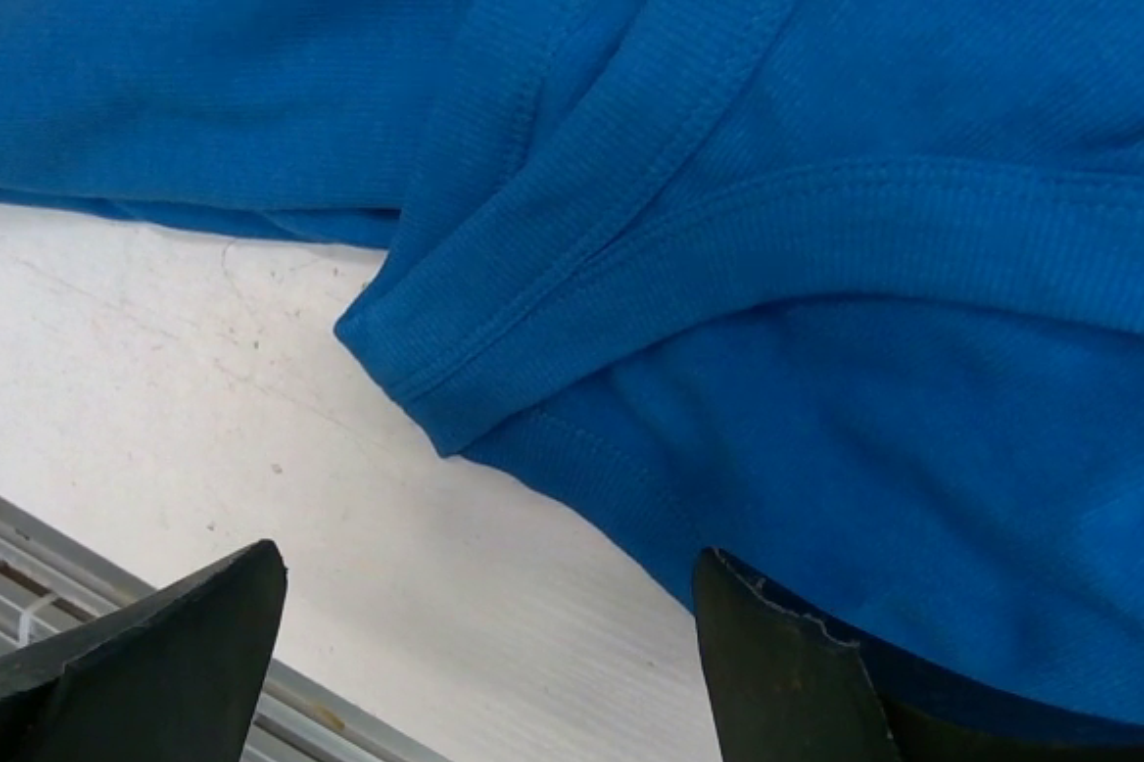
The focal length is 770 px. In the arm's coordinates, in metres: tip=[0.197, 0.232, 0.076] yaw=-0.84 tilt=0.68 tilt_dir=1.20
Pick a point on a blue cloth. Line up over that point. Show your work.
Blue cloth: at (772, 279)
Spot straight below the gripper: (568, 486)
Gap right in the picture ≈ 0.047 m
Gap up in the picture ≈ 0.054 m
Picture right, in the arm's axes = (cos(yaw), sin(yaw)) = (cos(-0.84), sin(-0.84)) = (0.667, -0.745)
Picture up, in the arm's axes = (-sin(yaw), cos(yaw)) = (0.745, 0.667)
Move = gap right * picture right + gap up * picture up = 0.047 * (0.667, -0.745) + 0.054 * (0.745, 0.667) = (0.072, 0.001) m
New position = tip + move = (0.197, 0.232) + (0.072, 0.001) = (0.269, 0.233) m
Distance to move = sqrt(0.072^2 + 0.001^2) = 0.072 m
Already lined up (within 0.02 m)? 0.072 >= 0.02, so no
